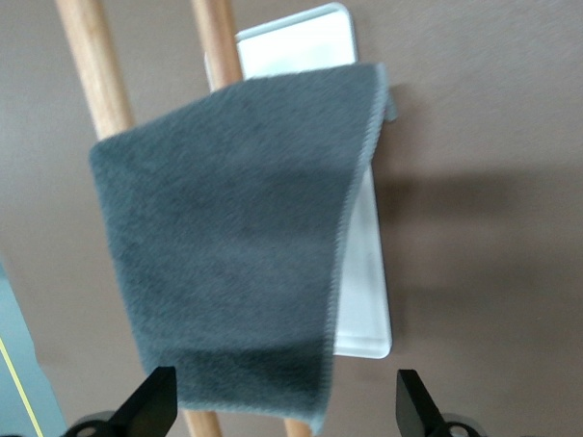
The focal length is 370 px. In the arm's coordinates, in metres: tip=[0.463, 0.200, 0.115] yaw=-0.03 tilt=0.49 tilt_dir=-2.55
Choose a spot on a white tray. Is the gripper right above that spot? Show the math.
White tray: pixel (366, 290)
Where the gripper would land: (287, 376)
Offset right in the picture: about 0.004 m
Offset up in the picture: about -0.018 m (measured parallel to the ground, though from here the point appears above the landing spot)
Picture right, in the arm's axes = (cos(yaw), sin(yaw)) = (cos(-0.03), sin(-0.03)) = (1.000, -0.030)
Picture up, in the arm's axes = (-sin(yaw), cos(yaw)) = (0.030, 1.000)
Move = offset right * picture right + offset up * picture up = 0.004 * (1.000, -0.030) + (-0.018) * (0.030, 1.000) = (0.003, -0.018) m
Target = tip + move = (0.463, 0.200) + (0.003, -0.018) = (0.466, 0.182) m
Length of the move = sqrt(0.003^2 + (-0.018)^2) = 0.018 m
Lined up (within 0.02 m)? 0.018 < 0.02, so yes
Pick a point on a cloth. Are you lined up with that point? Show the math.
Cloth: pixel (232, 232)
Where the gripper would land: (287, 376)
Offset right in the picture: about -0.026 m
Offset up in the picture: about 0.062 m
Picture right, in the arm's axes = (cos(yaw), sin(yaw)) = (cos(-0.03), sin(-0.03)) = (1.000, -0.030)
Picture up, in the arm's axes = (-sin(yaw), cos(yaw)) = (0.030, 1.000)
Move = offset right * picture right + offset up * picture up = -0.026 * (1.000, -0.030) + 0.062 * (0.030, 1.000) = (-0.024, 0.063) m
Target = tip + move = (0.463, 0.200) + (-0.024, 0.063) = (0.439, 0.263) m
Length of the move = sqrt((-0.024)^2 + 0.063^2) = 0.067 m
Lined up (within 0.02 m)? 0.067 >= 0.02, so no
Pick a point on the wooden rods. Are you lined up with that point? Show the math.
Wooden rods: pixel (92, 67)
Where the gripper would land: (287, 376)
Offset right in the picture: about -0.077 m
Offset up in the picture: about 0.128 m
Picture right, in the arm's axes = (cos(yaw), sin(yaw)) = (cos(-0.03), sin(-0.03)) = (1.000, -0.030)
Picture up, in the arm's axes = (-sin(yaw), cos(yaw)) = (0.030, 1.000)
Move = offset right * picture right + offset up * picture up = -0.077 * (1.000, -0.030) + 0.128 * (0.030, 1.000) = (-0.073, 0.130) m
Target = tip + move = (0.463, 0.200) + (-0.073, 0.130) = (0.390, 0.330) m
Length of the move = sqrt((-0.073)^2 + 0.130^2) = 0.149 m
Lined up (within 0.02 m)? 0.149 >= 0.02, so no
